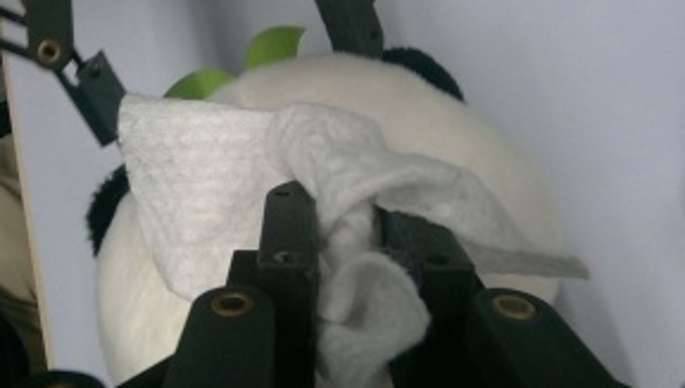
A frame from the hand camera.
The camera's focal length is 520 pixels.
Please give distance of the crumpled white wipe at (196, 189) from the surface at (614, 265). roughly 7.7 inches
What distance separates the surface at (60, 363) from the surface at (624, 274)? roughly 10.0 inches
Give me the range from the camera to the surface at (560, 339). roughly 2.6 inches
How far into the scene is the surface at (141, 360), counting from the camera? roughly 4.1 inches
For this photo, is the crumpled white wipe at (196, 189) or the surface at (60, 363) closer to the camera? the crumpled white wipe at (196, 189)
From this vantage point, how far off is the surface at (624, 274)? roughly 9.2 inches
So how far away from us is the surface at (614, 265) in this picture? roughly 9.2 inches
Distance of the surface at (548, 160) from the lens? roughly 9.6 inches
